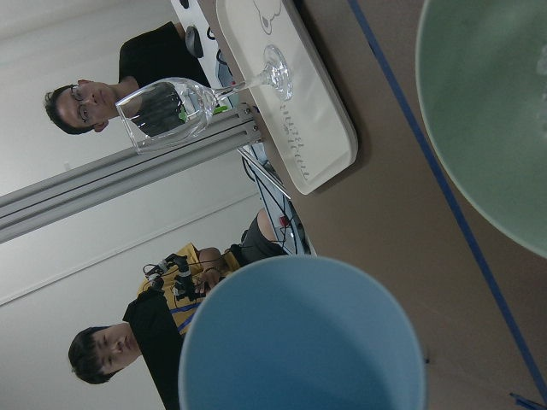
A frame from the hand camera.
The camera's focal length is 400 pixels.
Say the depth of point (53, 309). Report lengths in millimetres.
~2227mm.

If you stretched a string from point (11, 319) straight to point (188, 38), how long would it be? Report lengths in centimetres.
~186.0cm.

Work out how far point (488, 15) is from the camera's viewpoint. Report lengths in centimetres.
~18.2cm.

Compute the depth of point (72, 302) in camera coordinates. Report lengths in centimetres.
~225.4cm.

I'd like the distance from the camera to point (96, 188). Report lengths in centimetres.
~61.2cm.

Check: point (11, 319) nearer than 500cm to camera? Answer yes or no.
Yes.

